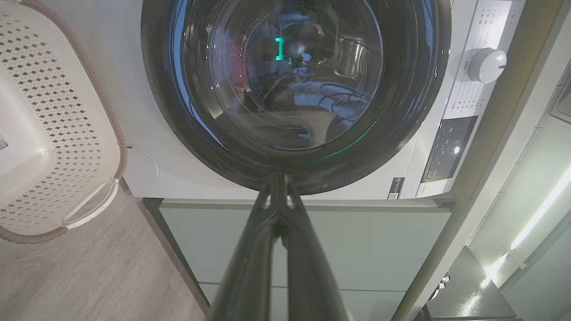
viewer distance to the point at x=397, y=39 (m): 0.342
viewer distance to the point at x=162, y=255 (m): 0.774
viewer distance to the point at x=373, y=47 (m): 0.362
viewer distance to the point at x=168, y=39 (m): 0.350
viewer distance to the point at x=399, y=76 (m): 0.368
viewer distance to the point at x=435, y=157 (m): 0.459
